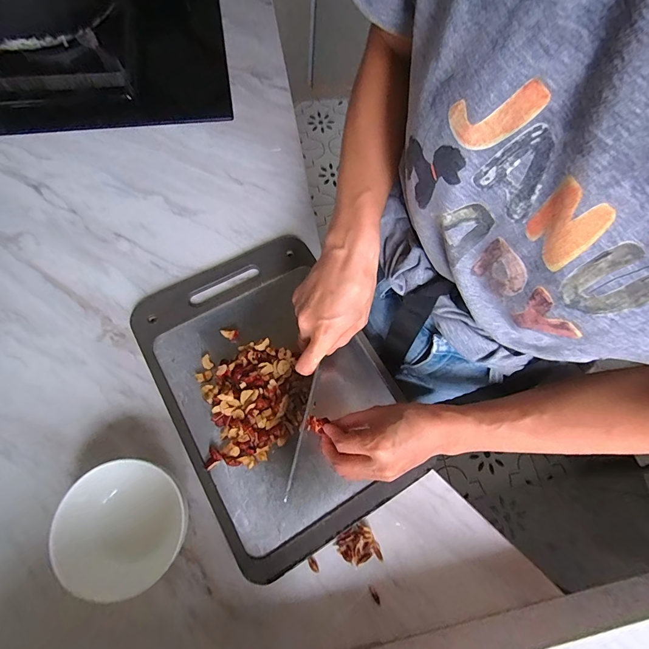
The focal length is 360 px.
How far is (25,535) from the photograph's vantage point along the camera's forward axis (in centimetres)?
38.1

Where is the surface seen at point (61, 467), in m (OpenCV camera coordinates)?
(-0.290, 0.157, 0.399)

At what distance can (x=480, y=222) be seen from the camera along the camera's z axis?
9.42 inches

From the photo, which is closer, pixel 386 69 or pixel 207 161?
pixel 386 69

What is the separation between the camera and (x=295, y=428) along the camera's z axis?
0.416m

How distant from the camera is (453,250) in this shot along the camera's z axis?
10.31 inches

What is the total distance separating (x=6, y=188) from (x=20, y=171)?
36mm

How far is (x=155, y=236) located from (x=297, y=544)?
0.432 metres

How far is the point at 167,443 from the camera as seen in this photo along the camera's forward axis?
1.362 feet

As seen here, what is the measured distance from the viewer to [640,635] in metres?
0.323

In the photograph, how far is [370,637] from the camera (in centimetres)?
36.9

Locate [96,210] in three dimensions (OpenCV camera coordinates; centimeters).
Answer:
(-32.7, -16.4, 52.1)

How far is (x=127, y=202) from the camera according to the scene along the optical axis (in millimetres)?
529

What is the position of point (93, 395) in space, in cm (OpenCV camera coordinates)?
(-27.3, 8.4, 43.0)

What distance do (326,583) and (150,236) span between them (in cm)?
48.4

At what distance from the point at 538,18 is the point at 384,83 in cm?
17.9

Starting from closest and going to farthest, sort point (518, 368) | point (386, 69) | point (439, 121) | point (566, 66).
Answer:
point (566, 66)
point (439, 121)
point (386, 69)
point (518, 368)

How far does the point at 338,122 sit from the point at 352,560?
6.208 ft

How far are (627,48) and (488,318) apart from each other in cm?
19.2

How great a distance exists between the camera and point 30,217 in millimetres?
513

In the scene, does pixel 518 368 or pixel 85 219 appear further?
pixel 85 219

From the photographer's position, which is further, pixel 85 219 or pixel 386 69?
pixel 85 219

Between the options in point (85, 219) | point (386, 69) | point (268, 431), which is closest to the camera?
point (386, 69)
